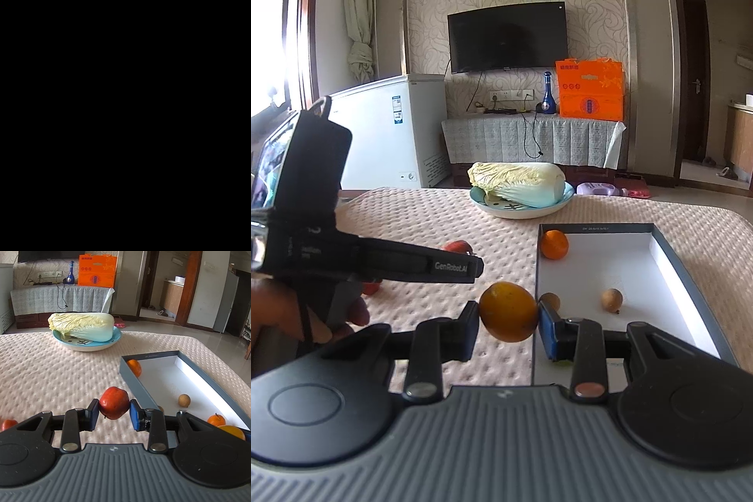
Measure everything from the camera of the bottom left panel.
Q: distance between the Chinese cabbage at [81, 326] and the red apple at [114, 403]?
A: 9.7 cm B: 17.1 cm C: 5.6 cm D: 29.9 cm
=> D: 29.9 cm
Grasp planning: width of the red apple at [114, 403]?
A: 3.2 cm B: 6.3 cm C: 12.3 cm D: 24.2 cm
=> A: 3.2 cm
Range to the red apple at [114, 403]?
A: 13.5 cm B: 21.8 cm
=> A: 13.5 cm
